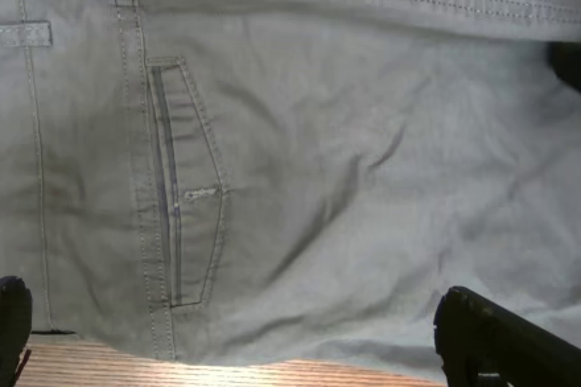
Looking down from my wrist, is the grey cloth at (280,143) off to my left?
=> No
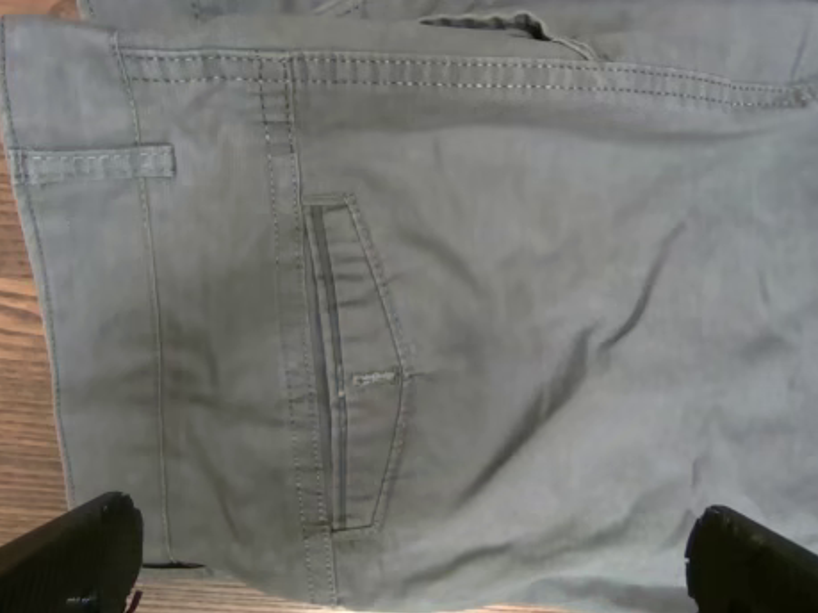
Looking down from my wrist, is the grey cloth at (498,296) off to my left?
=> No
